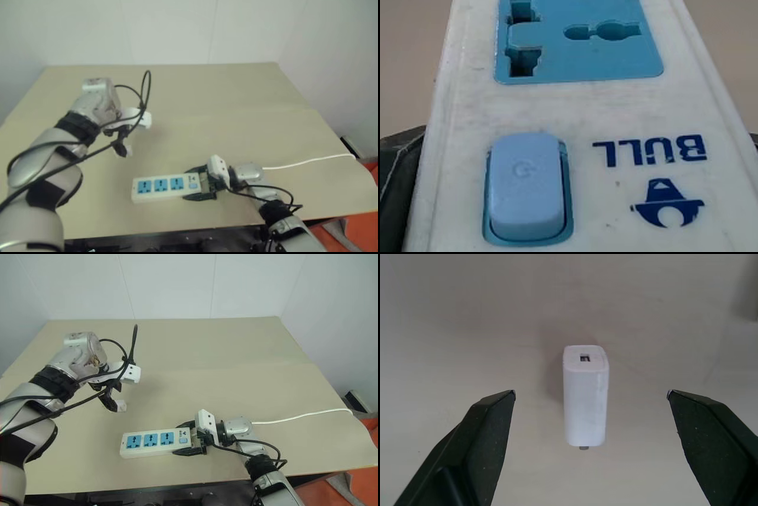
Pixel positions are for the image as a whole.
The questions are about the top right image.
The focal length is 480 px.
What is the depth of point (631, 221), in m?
0.065
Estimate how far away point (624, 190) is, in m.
0.068
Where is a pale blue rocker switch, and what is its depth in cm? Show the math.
Pixel: (524, 185)
Edges: (486, 190), (563, 184)
Size in pixels = √((563 − 486)² + (190 − 184)²) = 77 px
Real size ≈ 1.1 cm
Distance from the camera = focal length × real size / size in pixels = 480 × 1.1 / 77 = 6.9 cm
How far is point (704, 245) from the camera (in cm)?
6.2
